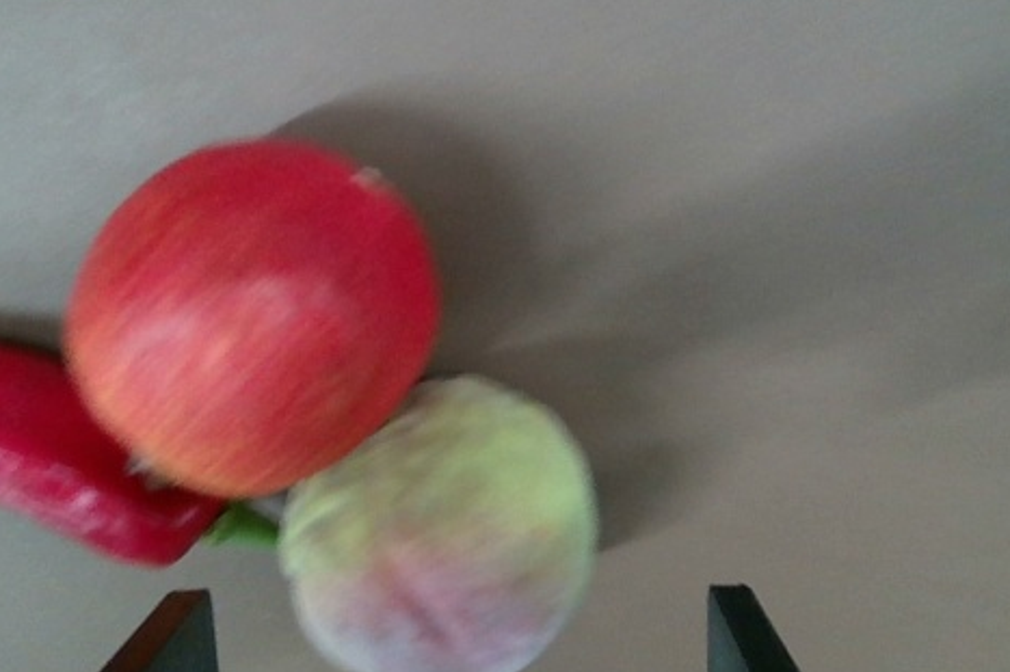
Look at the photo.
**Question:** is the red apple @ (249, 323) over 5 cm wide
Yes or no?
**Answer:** yes

